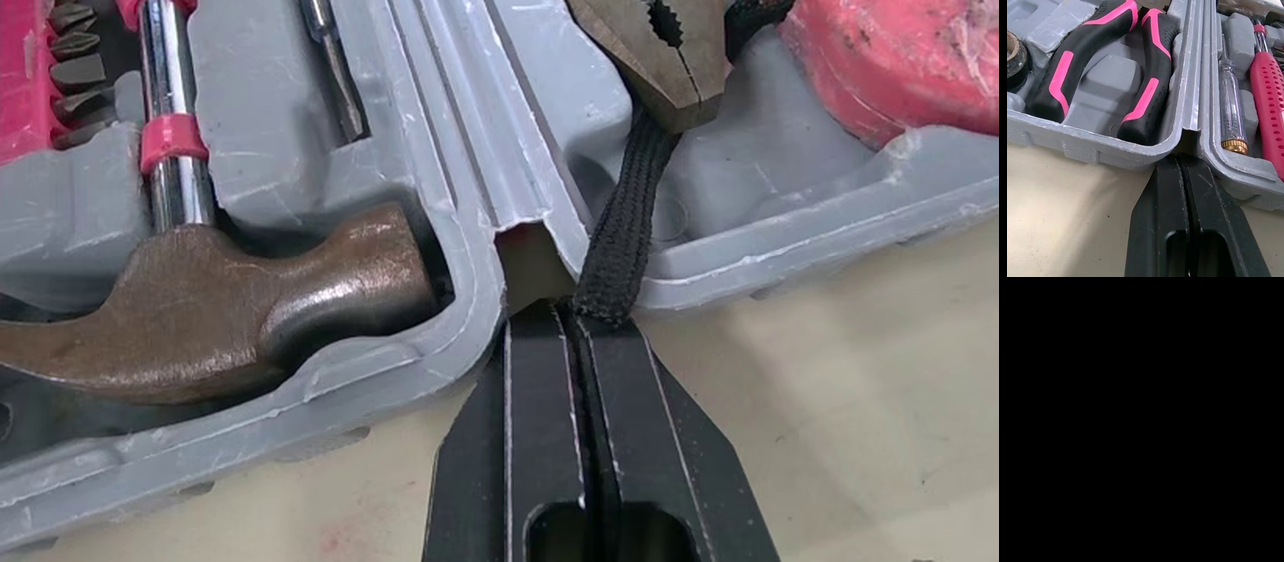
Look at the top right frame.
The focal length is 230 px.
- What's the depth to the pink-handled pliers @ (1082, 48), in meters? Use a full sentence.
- From the viewpoint of this photo, the pink-handled pliers @ (1082, 48) is 0.102 meters away.
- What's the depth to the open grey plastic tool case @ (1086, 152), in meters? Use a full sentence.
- From the viewpoint of this photo, the open grey plastic tool case @ (1086, 152) is 0.081 meters away.
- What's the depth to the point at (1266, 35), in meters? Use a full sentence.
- From the viewpoint of this photo, the point at (1266, 35) is 0.167 meters away.
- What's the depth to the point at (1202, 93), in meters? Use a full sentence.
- From the viewpoint of this photo, the point at (1202, 93) is 0.098 meters away.
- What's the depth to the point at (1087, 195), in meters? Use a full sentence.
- From the viewpoint of this photo, the point at (1087, 195) is 0.086 meters away.
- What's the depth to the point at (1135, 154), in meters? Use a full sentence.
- From the viewpoint of this photo, the point at (1135, 154) is 0.075 meters away.
